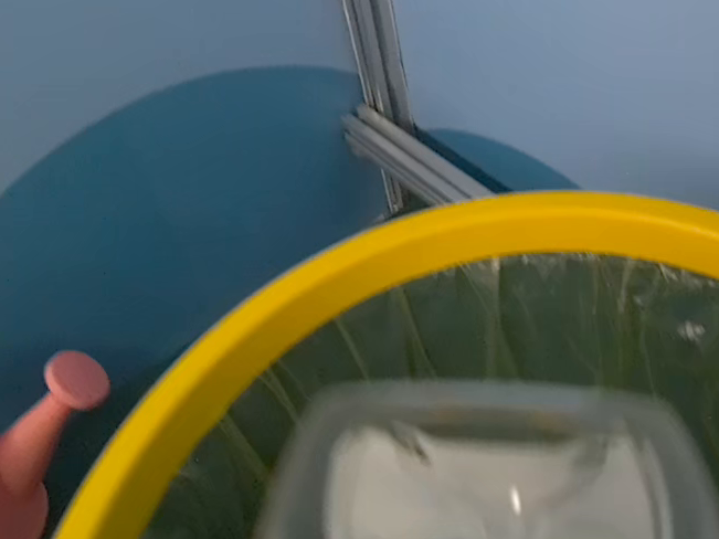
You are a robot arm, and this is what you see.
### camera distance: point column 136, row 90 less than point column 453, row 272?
No.

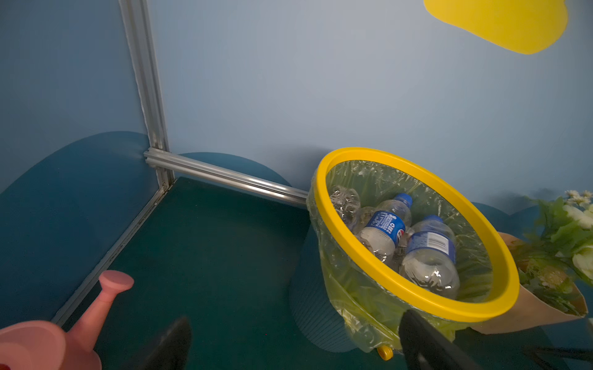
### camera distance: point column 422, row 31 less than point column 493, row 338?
Yes.

